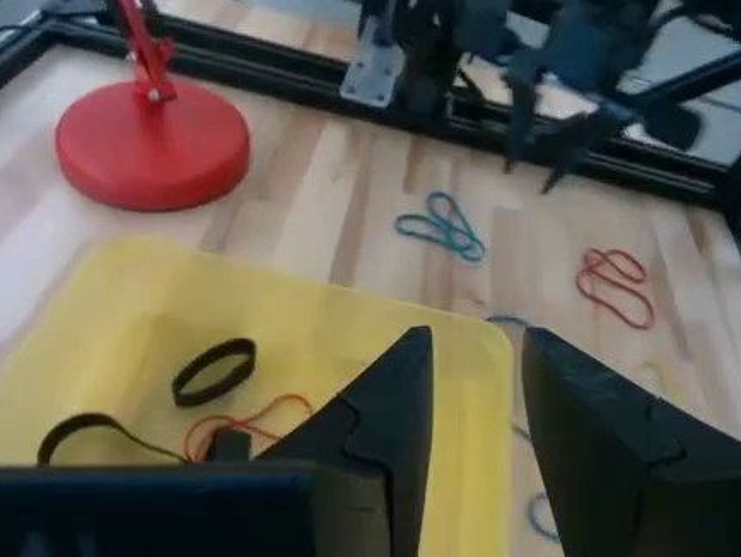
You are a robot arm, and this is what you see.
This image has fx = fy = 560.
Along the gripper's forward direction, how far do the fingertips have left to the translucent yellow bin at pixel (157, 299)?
23.1 cm
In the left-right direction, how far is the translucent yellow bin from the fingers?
18.9 cm left
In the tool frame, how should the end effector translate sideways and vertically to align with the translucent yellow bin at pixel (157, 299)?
18.9 cm left / 9.6 cm down
